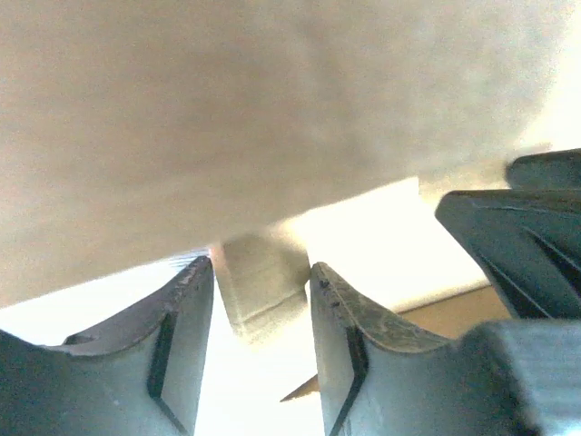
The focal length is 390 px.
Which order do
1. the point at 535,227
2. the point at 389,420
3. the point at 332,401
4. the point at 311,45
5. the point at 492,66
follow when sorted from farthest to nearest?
1. the point at 492,66
2. the point at 311,45
3. the point at 535,227
4. the point at 332,401
5. the point at 389,420

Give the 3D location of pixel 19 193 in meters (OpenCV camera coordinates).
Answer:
(-0.094, -0.008, 0.129)

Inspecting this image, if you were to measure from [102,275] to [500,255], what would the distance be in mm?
143

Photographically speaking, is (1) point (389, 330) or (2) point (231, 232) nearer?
(1) point (389, 330)

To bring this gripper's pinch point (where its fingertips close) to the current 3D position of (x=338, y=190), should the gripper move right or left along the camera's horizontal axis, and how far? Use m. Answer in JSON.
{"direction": "right", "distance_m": 0.031}

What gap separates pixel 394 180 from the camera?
0.166m

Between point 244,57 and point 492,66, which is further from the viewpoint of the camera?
point 492,66

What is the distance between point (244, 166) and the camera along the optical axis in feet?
0.485

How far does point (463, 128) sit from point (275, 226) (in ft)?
0.294

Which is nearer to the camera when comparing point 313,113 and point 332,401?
point 332,401

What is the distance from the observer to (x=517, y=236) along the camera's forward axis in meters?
0.125

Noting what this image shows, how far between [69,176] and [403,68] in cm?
12.9

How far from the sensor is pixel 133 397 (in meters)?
0.059

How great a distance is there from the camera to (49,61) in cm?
12.1

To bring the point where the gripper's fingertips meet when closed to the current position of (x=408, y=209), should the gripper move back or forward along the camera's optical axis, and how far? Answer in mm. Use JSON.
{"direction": "forward", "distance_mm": 25}

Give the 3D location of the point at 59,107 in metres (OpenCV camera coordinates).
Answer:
(-0.077, -0.037, 0.125)

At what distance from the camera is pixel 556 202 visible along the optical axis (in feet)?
0.373

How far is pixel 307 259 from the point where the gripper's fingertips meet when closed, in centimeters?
2.1

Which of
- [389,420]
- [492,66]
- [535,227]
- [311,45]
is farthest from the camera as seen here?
[492,66]

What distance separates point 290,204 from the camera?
15.7 centimetres

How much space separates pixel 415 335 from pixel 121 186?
11.0cm

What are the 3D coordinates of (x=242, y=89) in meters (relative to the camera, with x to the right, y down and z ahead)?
(-0.017, -0.046, 0.139)

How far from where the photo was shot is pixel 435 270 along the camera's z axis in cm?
18.8

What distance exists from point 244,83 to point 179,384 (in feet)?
0.329

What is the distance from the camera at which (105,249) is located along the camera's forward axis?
0.143m

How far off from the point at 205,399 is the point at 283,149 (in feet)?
0.376

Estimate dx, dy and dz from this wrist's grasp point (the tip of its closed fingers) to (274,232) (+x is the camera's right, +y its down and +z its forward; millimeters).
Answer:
(6, -13, 1)
